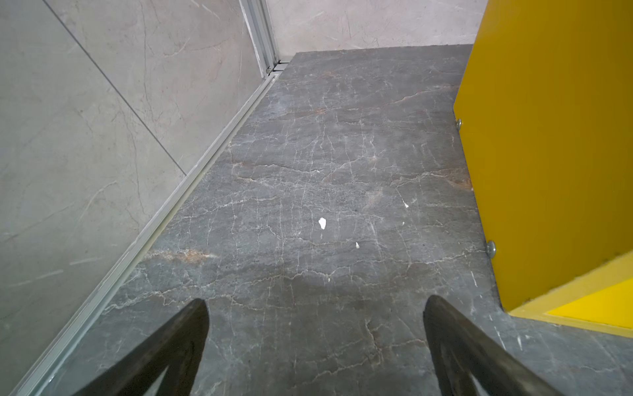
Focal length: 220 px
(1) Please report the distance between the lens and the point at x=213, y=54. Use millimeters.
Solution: 349 millimeters.
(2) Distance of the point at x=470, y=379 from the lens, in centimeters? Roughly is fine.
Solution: 8 centimeters.
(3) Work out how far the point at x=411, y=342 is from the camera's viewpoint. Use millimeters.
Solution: 130 millimeters.
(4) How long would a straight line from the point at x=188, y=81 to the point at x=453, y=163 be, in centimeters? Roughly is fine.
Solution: 35 centimeters.
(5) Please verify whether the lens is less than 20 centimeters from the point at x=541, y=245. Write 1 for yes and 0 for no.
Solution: 1
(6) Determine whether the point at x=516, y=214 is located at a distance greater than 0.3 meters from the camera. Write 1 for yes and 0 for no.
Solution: 0
